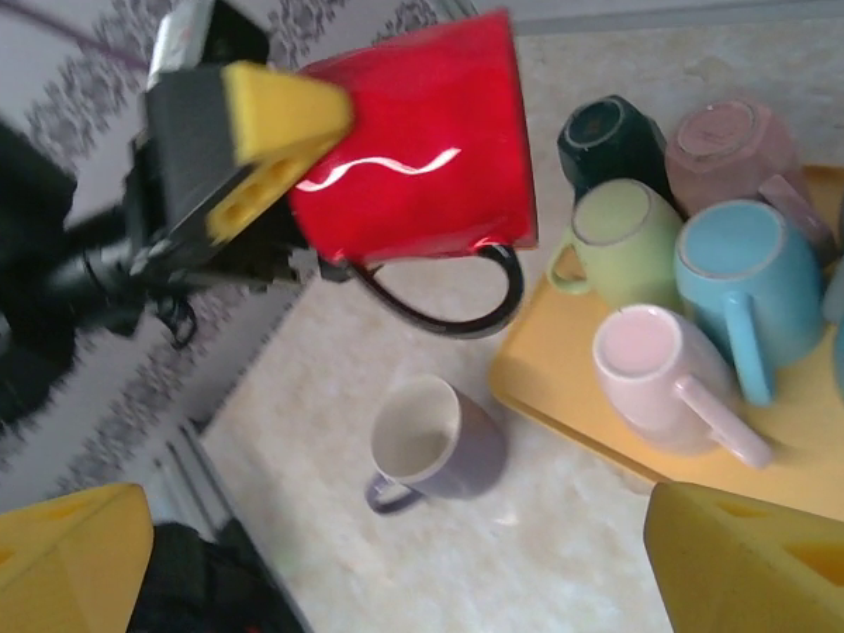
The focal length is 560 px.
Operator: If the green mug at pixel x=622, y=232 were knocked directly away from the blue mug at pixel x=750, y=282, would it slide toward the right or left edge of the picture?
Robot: left
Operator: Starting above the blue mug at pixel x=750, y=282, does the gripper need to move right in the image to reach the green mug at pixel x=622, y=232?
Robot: no
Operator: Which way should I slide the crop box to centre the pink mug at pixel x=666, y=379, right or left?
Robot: right
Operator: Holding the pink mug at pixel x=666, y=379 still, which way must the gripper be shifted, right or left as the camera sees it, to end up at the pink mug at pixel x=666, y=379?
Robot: right
